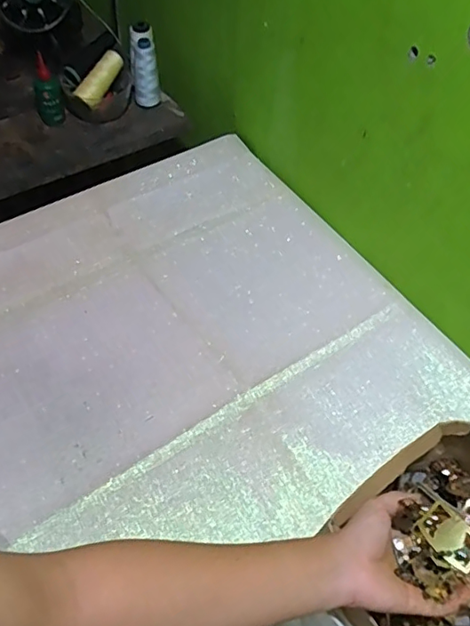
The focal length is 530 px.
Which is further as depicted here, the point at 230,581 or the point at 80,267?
the point at 80,267

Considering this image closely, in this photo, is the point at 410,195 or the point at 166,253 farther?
the point at 166,253

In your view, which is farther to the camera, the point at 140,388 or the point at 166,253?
the point at 166,253

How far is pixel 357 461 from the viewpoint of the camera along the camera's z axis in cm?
61.2

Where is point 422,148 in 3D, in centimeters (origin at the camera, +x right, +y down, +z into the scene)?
(21.8, -19.1, 63.2)

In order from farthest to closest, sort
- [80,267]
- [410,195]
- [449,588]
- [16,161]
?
[16,161] > [80,267] > [410,195] > [449,588]

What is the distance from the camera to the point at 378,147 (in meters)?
0.703

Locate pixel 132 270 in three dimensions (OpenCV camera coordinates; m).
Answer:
(-0.148, -0.061, 0.764)

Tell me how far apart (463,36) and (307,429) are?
0.443 m

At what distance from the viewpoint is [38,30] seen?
37.42 inches

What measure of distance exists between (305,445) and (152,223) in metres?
0.407

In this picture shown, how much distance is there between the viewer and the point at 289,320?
28.76 inches

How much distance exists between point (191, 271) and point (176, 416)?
224 millimetres

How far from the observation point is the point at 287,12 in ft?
2.488

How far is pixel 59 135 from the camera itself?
0.933 metres

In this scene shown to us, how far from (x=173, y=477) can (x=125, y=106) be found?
0.695 meters

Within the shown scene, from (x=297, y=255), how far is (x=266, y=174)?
0.577 feet

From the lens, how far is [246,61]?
891mm

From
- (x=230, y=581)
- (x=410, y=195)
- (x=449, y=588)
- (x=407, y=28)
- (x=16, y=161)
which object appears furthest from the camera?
(x=16, y=161)

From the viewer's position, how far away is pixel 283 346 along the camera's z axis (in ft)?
2.307

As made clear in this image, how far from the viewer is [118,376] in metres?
0.657

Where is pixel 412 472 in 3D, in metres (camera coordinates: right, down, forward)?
(0.191, 0.172, 0.579)

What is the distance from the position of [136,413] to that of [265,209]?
392mm
